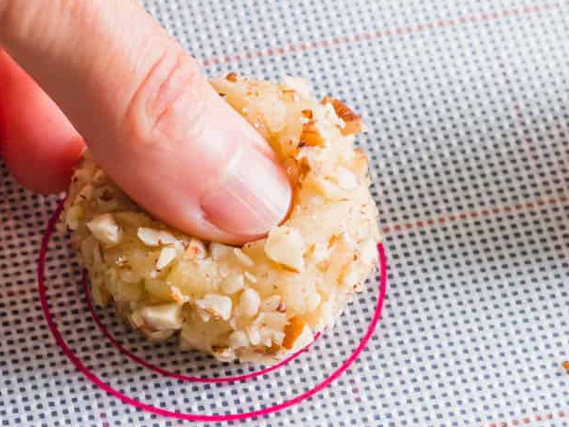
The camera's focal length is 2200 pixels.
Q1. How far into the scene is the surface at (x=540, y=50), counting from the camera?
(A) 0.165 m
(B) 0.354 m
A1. B

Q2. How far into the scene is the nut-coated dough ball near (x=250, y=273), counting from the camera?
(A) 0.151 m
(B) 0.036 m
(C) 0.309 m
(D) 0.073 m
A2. C

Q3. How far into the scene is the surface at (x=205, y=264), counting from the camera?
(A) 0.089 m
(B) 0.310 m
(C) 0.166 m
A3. B

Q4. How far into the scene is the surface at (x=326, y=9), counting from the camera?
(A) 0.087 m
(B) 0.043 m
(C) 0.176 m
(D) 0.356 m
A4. D

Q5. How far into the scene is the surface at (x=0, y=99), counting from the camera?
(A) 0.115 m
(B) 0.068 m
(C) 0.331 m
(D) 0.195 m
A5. C

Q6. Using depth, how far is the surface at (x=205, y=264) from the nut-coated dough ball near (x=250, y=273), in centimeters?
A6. 0.6 cm

